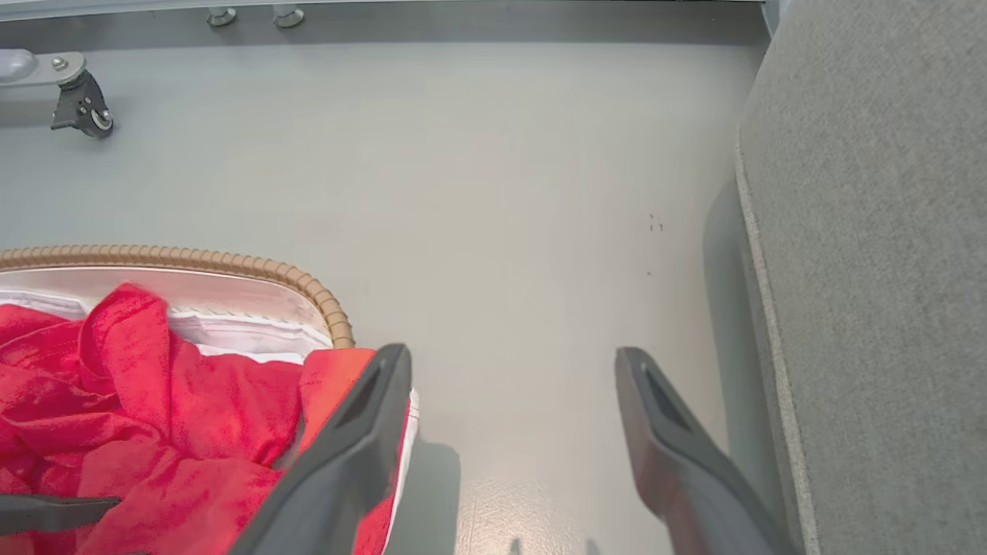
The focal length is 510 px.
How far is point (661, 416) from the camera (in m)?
0.088
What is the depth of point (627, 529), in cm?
34.5
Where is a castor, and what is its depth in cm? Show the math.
Location: (79, 112)
Endpoints: (81, 131), (93, 76)
Size in pixels = sqrt((93 - 81)^2 + (131 - 76)^2) = 56 px
Physical size: about 6.1 cm
Distance from the camera = focal length * physical size / size in pixels = 510 * 6.1 / 56 = 55.6 cm
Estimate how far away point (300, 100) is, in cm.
57.1
